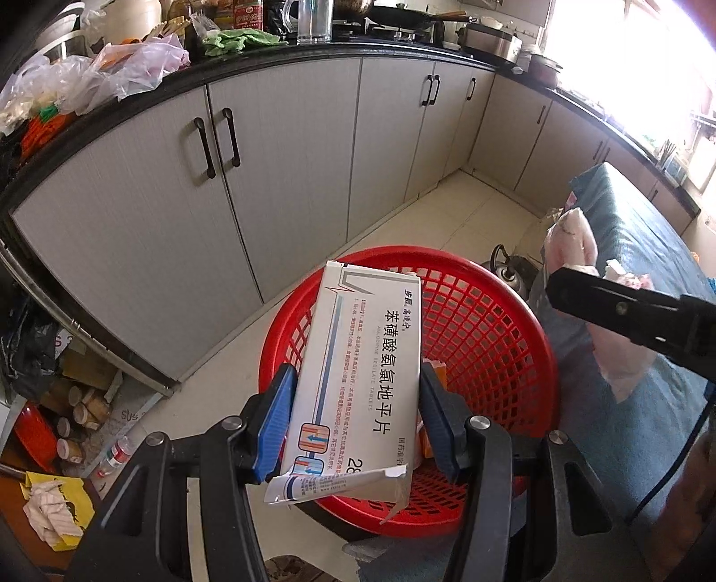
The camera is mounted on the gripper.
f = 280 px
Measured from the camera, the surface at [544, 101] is 91.9 cm away.
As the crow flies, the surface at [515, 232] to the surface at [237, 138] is 137.1 cm.
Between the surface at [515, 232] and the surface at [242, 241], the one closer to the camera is the surface at [242, 241].
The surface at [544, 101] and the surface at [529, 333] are 156.3 cm apart.
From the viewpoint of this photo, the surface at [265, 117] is 43.8 cm away.
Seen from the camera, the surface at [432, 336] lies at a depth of 27.0 cm.
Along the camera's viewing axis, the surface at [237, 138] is 42.5 cm out.
